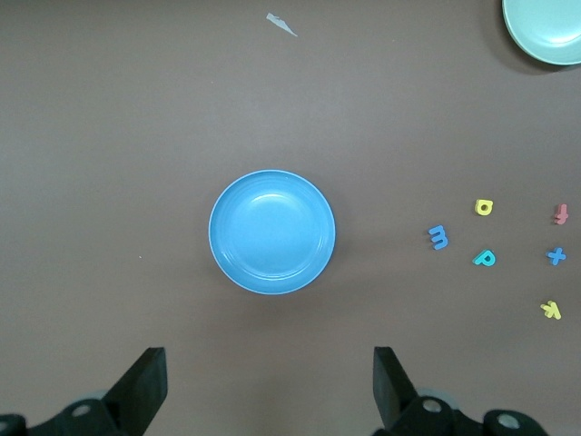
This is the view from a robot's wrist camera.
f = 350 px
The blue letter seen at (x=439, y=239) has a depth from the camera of 57 cm.
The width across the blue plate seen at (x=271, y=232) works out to 20 cm.
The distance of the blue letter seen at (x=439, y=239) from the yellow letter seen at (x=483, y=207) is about 9 cm.
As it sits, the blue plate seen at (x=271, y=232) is 2 cm tall.
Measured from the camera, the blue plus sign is 57 cm away.
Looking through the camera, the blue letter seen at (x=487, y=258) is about 58 cm away.
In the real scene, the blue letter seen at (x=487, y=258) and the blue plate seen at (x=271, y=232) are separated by 36 cm, point to point.
